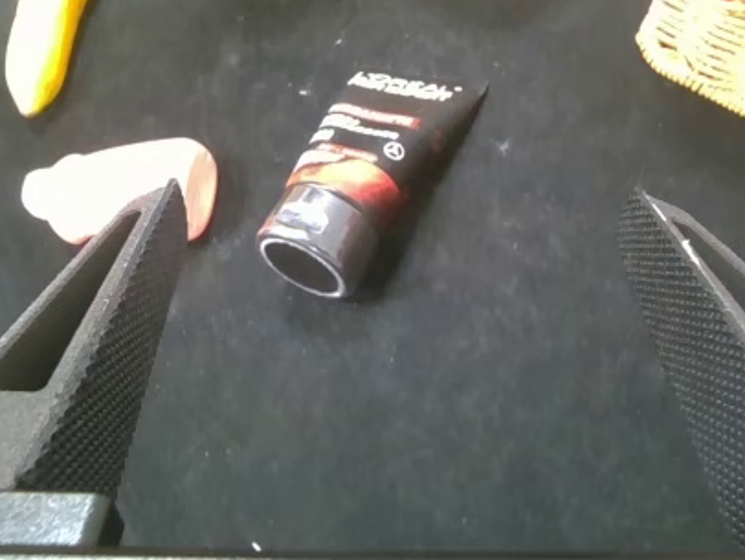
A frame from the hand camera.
Q: In this gripper camera view, is the tube too wide to fit between fingers that open to 3.5 cm?
A: yep
Q: The white bottle stays put; if you carried the tube there, would you move it right or left across the image?
A: left
